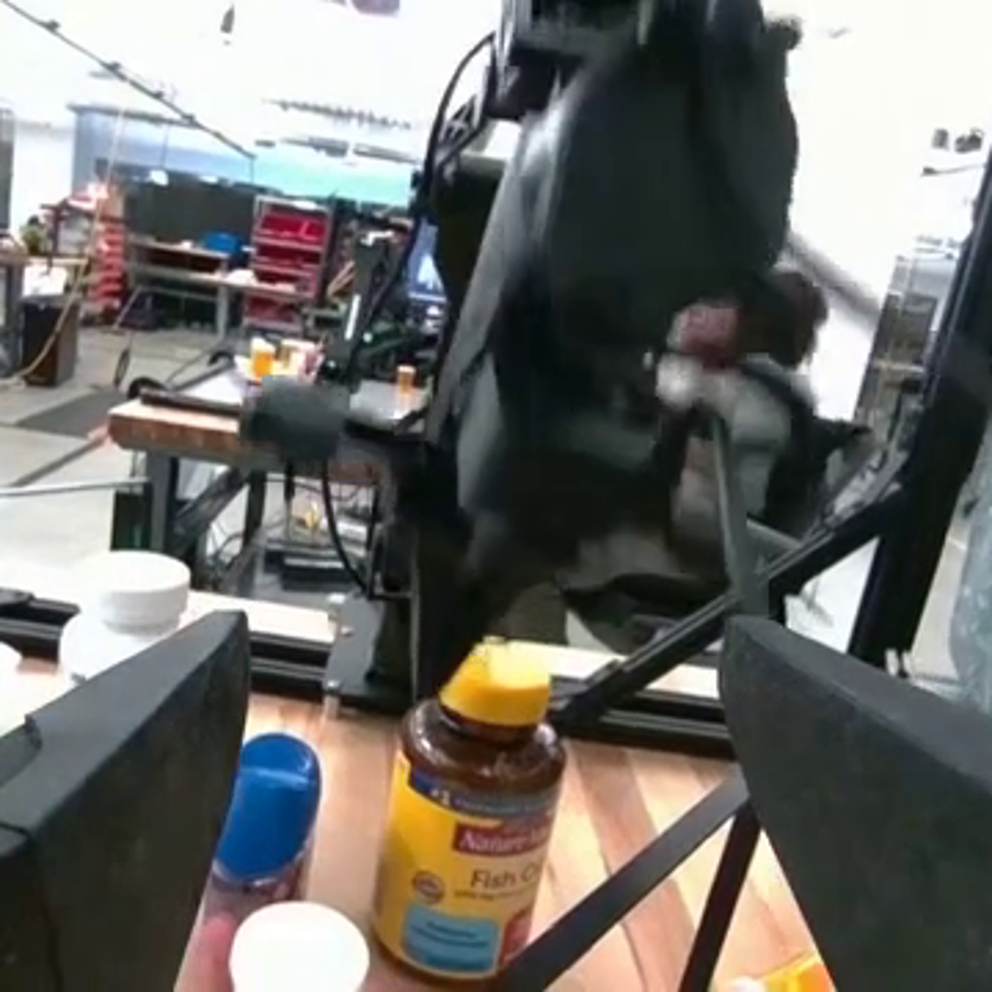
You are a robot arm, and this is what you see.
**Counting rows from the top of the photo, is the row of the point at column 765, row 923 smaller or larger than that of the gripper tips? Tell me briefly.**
The row number is larger for the point at column 765, row 923.

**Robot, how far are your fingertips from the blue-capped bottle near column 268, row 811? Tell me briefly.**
282 millimeters from the fingertips.

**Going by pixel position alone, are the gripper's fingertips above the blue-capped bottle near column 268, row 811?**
Yes.

